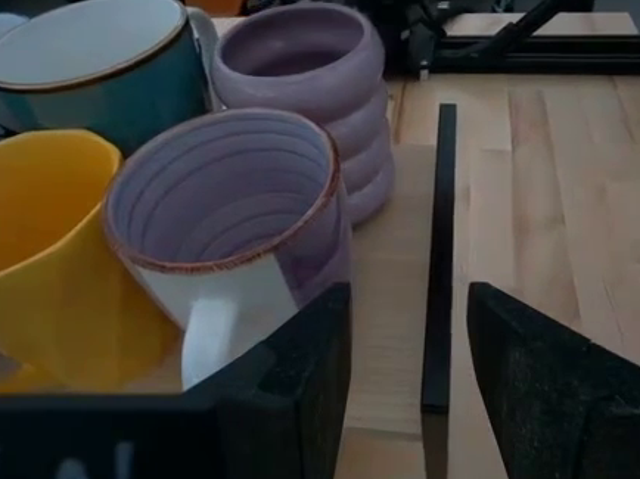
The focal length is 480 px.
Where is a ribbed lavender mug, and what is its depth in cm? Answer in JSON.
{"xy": [227, 223], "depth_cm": 22.6}
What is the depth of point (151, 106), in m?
0.22
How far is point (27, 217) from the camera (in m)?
0.22
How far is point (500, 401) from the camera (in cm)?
8.6
